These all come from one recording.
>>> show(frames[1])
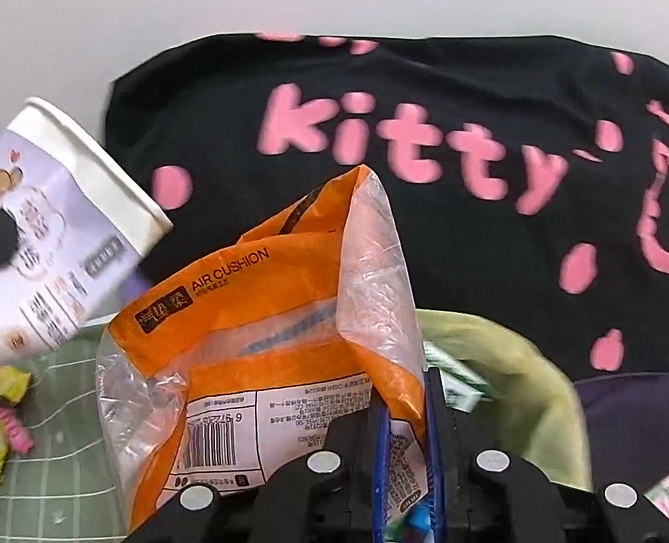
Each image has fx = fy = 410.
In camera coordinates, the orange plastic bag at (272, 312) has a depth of 0.15 metres.
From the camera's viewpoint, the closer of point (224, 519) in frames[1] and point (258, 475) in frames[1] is point (224, 519) in frames[1].
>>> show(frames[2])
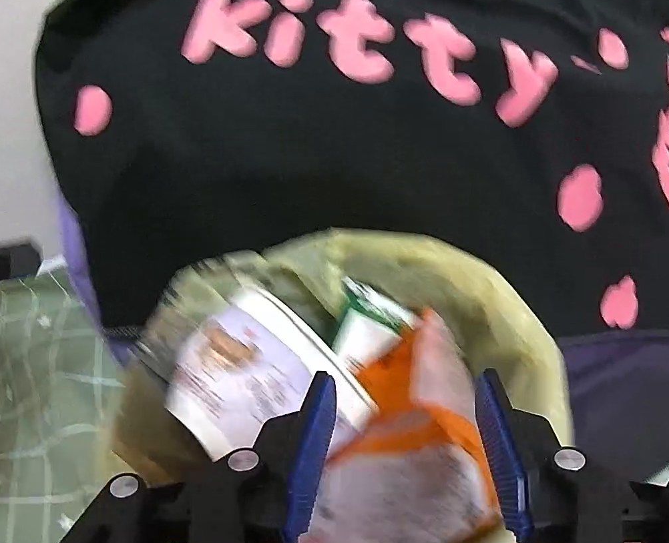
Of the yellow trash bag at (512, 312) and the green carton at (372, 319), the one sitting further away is the green carton.
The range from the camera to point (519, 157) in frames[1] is 0.35 metres.
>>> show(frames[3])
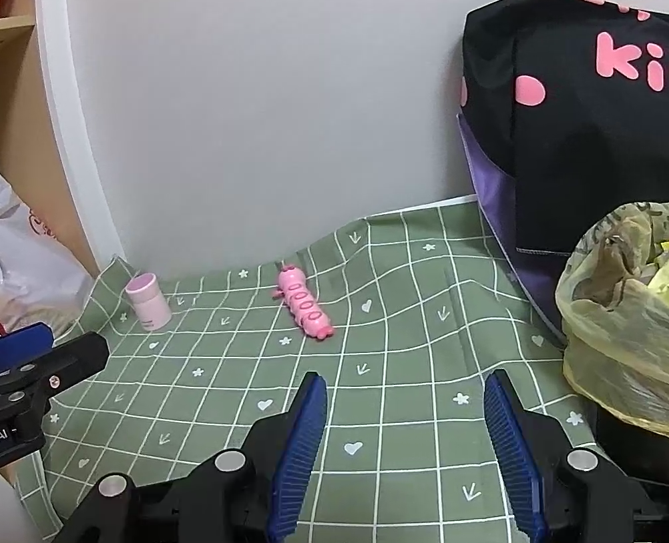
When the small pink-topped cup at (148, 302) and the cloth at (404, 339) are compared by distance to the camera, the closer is the cloth.
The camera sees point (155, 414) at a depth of 0.40 metres.
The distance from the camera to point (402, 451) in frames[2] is 0.17 metres.
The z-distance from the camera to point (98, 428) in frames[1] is 0.35 metres.
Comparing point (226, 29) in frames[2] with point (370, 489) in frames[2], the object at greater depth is point (226, 29) in frames[2].
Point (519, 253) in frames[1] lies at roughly 0.37 metres from the camera.
